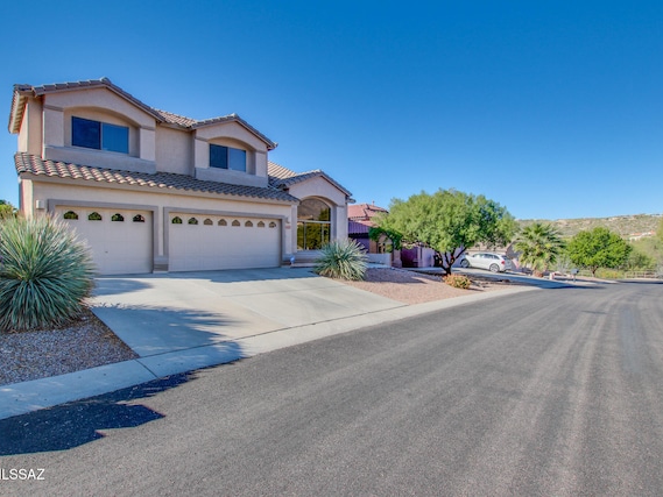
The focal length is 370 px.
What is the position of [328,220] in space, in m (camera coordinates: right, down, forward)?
(-0.23, -1.72, 22.65)

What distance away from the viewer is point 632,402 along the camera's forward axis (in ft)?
17.5

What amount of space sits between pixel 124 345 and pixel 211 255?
10161 millimetres

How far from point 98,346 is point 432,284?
1673cm

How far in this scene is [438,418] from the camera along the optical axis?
4510mm

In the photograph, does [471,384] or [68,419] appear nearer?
[68,419]

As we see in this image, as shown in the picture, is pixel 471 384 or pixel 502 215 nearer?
pixel 471 384

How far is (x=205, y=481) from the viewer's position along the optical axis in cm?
316

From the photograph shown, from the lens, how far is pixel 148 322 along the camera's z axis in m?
7.99

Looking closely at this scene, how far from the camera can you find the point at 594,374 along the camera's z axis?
652 centimetres

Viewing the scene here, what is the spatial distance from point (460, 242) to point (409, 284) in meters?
5.72

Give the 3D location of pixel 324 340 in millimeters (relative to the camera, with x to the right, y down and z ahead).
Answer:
(-161, 2039, 8157)

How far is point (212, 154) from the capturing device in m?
18.1

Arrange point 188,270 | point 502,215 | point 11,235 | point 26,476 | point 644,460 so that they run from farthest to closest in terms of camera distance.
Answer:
point 502,215 → point 188,270 → point 11,235 → point 644,460 → point 26,476

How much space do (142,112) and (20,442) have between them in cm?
1513

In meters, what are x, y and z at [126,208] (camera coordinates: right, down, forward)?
(-8.10, -1.57, 14.18)

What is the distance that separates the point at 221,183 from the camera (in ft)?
58.8

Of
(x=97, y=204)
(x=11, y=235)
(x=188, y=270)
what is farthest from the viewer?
(x=188, y=270)

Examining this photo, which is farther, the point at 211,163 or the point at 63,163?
the point at 211,163

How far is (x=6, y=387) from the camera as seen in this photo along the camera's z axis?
16.0ft

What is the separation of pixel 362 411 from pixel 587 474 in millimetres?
2264

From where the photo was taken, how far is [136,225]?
14.6 meters

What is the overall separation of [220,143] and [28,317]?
514 inches
